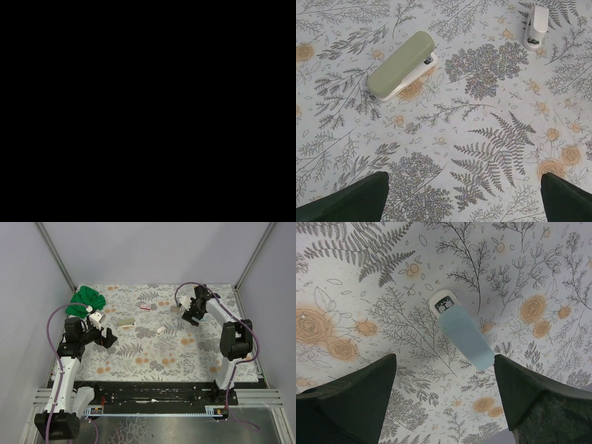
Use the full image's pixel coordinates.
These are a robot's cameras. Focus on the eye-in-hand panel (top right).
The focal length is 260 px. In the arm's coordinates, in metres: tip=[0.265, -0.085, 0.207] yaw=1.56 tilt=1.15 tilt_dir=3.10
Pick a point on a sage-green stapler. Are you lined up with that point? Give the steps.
Sage-green stapler: pixel (403, 65)
Going straight down, the gripper lands at: (453, 198)
Offset right in the picture ≈ -0.070 m
Offset up in the picture ≈ 0.163 m
Picture right, in the arm's axes = (cos(yaw), sin(yaw)) = (cos(1.56), sin(1.56)) = (0.011, 1.000)
Picture up, in the arm's axes = (-sin(yaw), cos(yaw)) = (-1.000, 0.011)
Move = offset right × picture right + offset up × picture up = -0.070 × (0.011, 1.000) + 0.163 × (-1.000, 0.011) = (-0.164, -0.068) m
Goal = tip + move = (0.265, -0.085) + (-0.164, -0.068) = (0.101, -0.153) m
Length of the move = √((-0.164)² + (-0.068)²) = 0.178 m
Lined up (within 0.02 m)? 0.178 ≥ 0.02, so no
